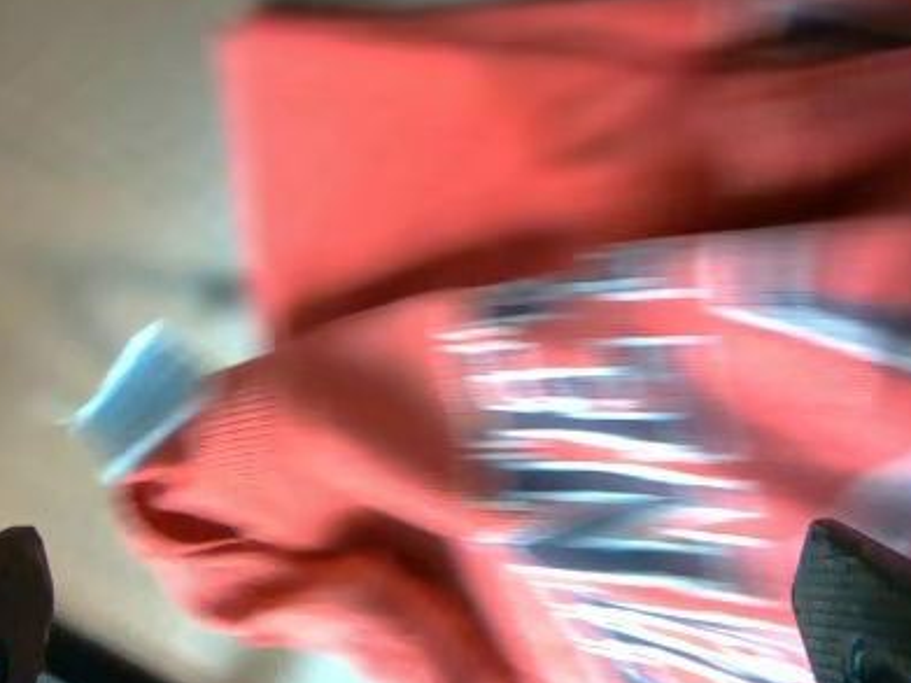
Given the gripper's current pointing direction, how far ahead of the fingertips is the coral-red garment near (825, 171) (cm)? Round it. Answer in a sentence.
The fingertips would come level with the coral-red garment near (825, 171) after a forward move of 6 centimeters.
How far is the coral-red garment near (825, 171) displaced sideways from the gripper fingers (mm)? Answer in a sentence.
The side offset from the fingertips to the coral-red garment near (825, 171) works out to 74 millimeters right.
